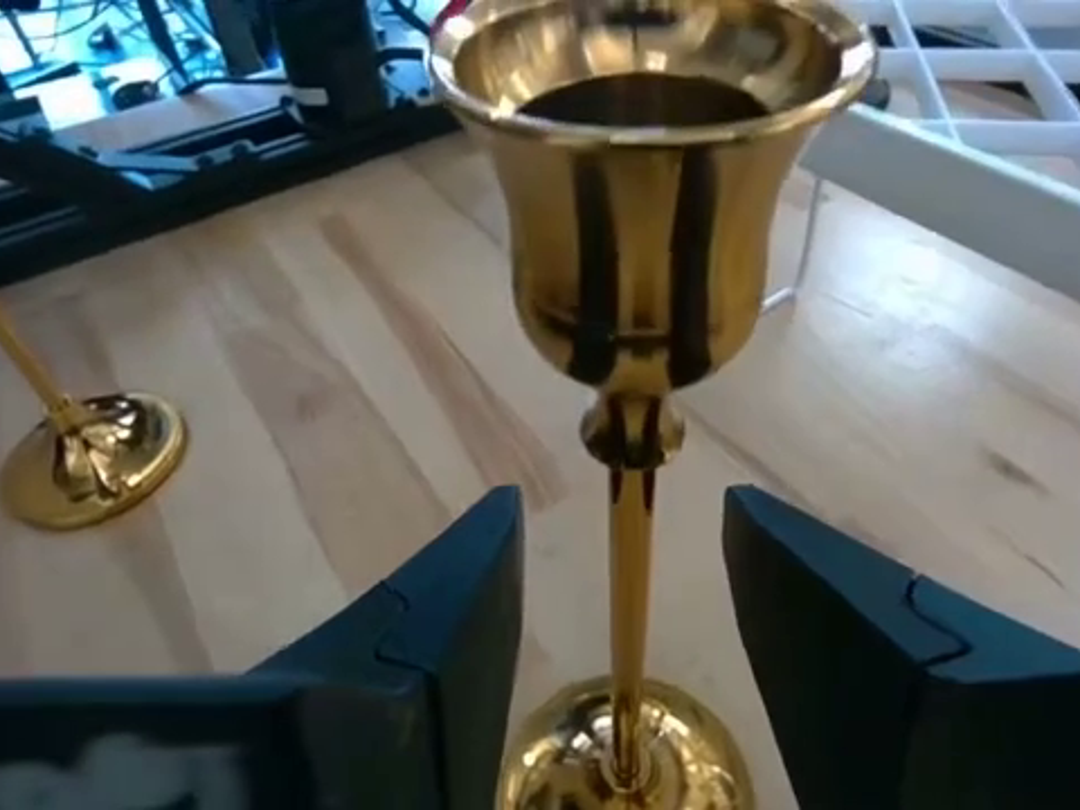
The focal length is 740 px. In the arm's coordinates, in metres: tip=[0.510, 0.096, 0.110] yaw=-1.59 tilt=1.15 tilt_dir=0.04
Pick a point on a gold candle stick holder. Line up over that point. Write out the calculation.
Gold candle stick holder: pixel (642, 104)
Going straight down, the gripper lands at: (642, 527)
Error right in the image ≈ 0.003 m
Error up in the image ≈ 0.003 m
Image right, in the arm's axes = (cos(yaw), sin(yaw)) = (cos(-1.59), sin(-1.59)) = (-0.019, -1.000)
Image up, in the arm's axes = (-sin(yaw), cos(yaw)) = (1.000, -0.019)
Move = error right * image right + error up * image up = 0.003 * (-0.019, -1.000) + 0.003 * (1.000, -0.019) = (0.003, -0.003) m
Target = tip + move = (0.510, 0.096) + (0.003, -0.003) = (0.513, 0.093) m
Distance to move = sqrt(0.003^2 + (-0.003)^2) = 0.004 m
Lined up before moving (within 0.02 m)? 0.004 < 0.02, so yes
